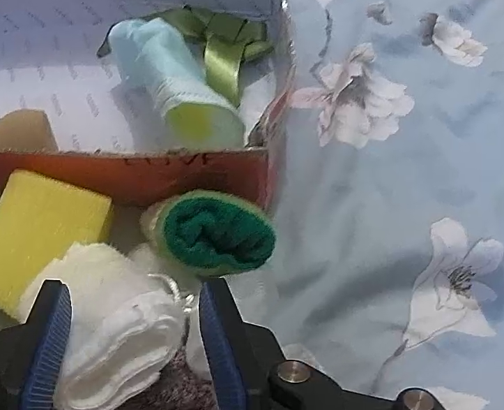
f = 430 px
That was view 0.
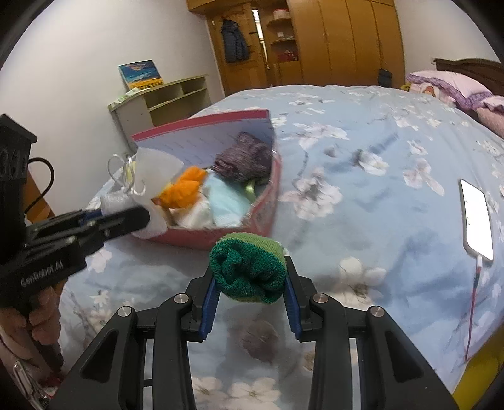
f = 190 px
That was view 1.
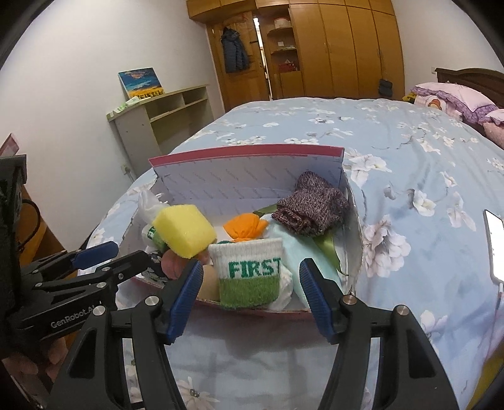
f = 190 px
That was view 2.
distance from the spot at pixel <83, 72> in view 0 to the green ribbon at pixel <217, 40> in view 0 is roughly 0.099 metres
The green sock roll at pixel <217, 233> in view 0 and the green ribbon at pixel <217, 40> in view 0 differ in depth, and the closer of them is the green sock roll.
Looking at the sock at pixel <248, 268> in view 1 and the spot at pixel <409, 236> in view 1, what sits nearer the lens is the sock at pixel <248, 268> in view 1.
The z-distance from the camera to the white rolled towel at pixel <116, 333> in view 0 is 0.112 metres.
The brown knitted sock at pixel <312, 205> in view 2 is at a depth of 0.187 metres.
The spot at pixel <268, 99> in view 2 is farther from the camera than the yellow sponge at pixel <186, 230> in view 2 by 2.660 metres.
